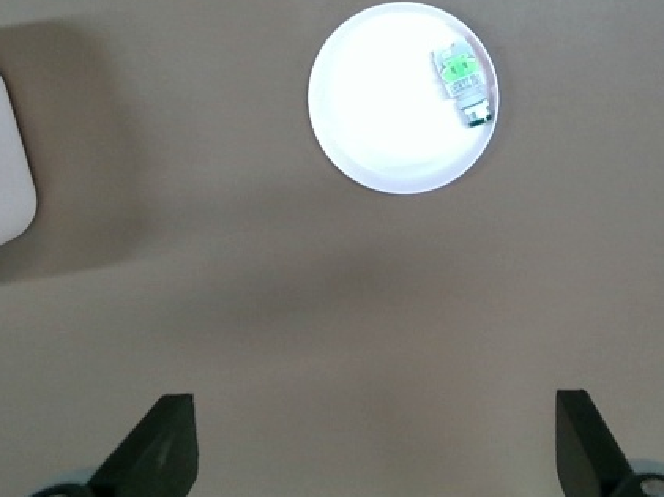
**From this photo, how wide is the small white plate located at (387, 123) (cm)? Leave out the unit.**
18.3

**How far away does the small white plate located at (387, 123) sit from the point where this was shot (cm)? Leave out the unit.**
60.6

